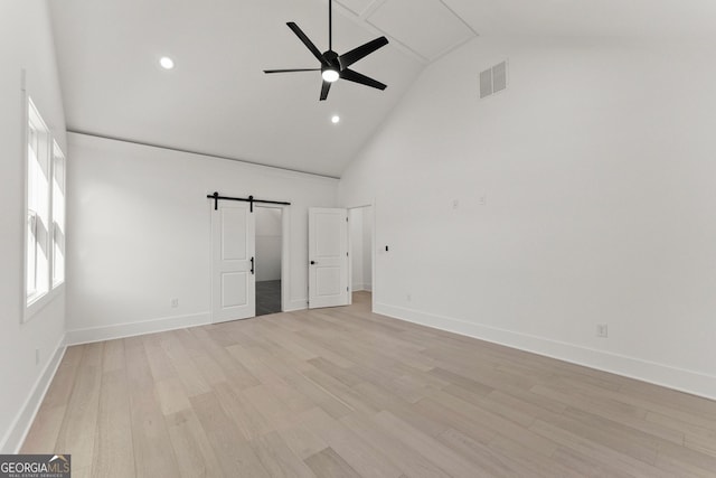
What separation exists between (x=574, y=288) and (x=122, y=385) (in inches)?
191

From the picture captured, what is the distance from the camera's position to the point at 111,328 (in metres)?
4.08

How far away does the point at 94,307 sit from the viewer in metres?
4.00

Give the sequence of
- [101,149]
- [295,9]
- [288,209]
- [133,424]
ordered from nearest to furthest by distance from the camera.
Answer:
[133,424] → [295,9] → [101,149] → [288,209]

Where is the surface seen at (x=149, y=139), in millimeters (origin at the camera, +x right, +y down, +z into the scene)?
(-3201, -1527, 4367)

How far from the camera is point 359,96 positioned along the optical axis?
4.84 m

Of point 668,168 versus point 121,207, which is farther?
point 121,207

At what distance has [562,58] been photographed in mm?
3311

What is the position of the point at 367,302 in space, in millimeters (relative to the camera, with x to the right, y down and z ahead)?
(219, 1469, 6559)

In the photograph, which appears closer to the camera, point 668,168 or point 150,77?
point 668,168

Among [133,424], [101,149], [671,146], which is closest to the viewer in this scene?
[133,424]

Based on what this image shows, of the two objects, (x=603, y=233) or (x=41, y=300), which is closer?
(x=41, y=300)

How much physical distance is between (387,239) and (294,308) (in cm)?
239

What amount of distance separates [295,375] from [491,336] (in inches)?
105

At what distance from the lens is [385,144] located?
5.55 m

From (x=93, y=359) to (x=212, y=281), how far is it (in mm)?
1806

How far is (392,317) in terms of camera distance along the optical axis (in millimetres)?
5254

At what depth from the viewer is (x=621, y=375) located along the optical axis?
9.56 ft

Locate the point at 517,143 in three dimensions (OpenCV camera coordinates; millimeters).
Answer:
(2078, -1240, 3711)

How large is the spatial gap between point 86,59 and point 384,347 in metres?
4.88

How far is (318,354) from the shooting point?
3504mm

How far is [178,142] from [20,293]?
10.7ft

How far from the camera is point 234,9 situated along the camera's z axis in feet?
10.4
